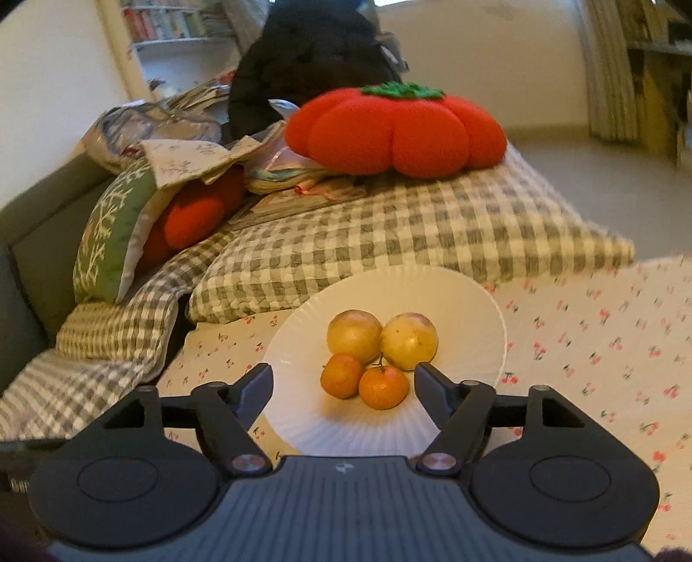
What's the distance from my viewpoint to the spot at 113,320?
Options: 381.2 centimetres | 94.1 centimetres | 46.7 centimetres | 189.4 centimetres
46.7 centimetres
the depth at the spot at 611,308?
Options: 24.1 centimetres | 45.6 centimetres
24.1 centimetres
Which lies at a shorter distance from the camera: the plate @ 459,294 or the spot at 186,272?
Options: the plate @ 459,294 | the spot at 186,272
the plate @ 459,294
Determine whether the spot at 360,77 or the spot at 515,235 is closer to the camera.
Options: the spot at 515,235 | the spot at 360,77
the spot at 515,235
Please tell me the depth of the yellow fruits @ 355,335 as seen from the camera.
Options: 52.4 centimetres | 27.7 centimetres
27.7 centimetres
